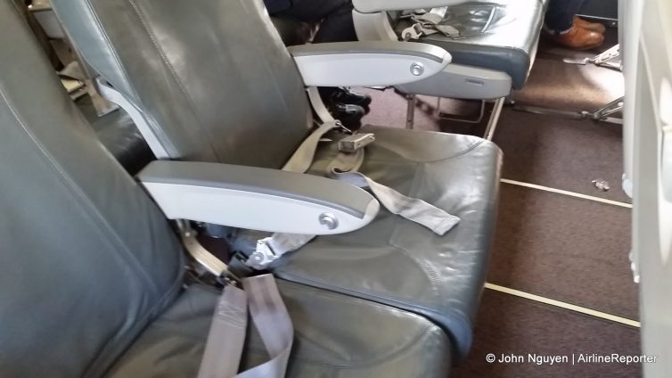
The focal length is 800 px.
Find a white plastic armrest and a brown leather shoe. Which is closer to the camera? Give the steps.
White plastic armrest: at (257, 198), depth ~ 128.0 cm
Brown leather shoe: at (577, 38), depth ~ 300.0 cm
Compare the depths: 128.0 < 300.0
Closer to the camera: white plastic armrest
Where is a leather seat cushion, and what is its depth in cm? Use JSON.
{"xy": [407, 243], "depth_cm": 141.0}
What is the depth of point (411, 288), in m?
1.340
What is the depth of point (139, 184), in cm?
135.2
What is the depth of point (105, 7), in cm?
131.9
